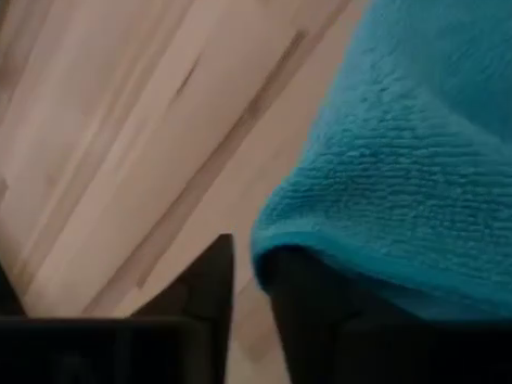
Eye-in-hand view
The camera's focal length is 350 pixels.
Operator: The gripper must shift which way to line up with the towel at (437,156), left or right?
(A) left
(B) right
Robot: B
Operator: How far away from the viewer does the towel at (437,156) sit?
(A) 8 in
(B) 4 in
Robot: B
